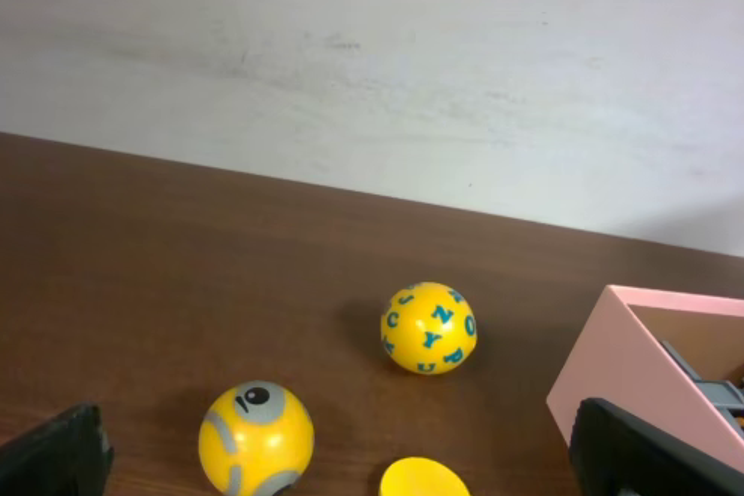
Prompt: From the camera's view, the space between the lettered ball near x=428, y=323 and the yellow ball near x=258, y=425 lies on which side of the lettered ball near x=428, y=323, right or left? Format: JSON
Response: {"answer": "left"}

Prompt: Reading this image like a line of Arabic text, which would you reach first, the yellow ball near x=258, y=425 or the lettered ball near x=428, y=323? Format: JSON
Response: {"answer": "the lettered ball"}

